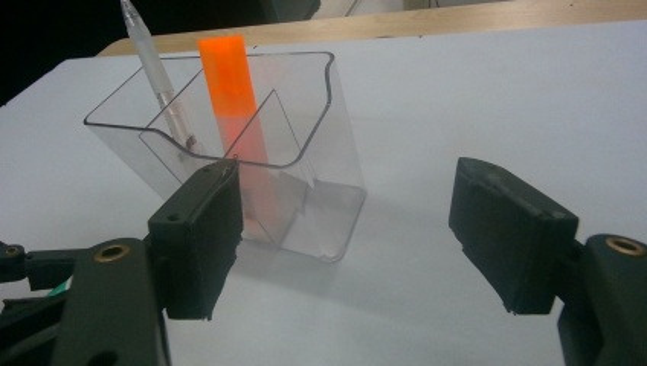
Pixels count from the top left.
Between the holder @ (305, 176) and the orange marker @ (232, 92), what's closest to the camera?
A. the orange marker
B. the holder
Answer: B. the holder
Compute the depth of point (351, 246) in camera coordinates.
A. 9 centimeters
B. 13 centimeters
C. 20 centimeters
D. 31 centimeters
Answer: C. 20 centimeters
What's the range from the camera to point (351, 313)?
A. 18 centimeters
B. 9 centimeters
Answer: A. 18 centimeters
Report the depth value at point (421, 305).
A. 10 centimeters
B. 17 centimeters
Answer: B. 17 centimeters
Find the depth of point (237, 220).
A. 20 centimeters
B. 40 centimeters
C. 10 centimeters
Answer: C. 10 centimeters
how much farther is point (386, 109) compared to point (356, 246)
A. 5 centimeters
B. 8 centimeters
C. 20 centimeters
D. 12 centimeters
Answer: B. 8 centimeters
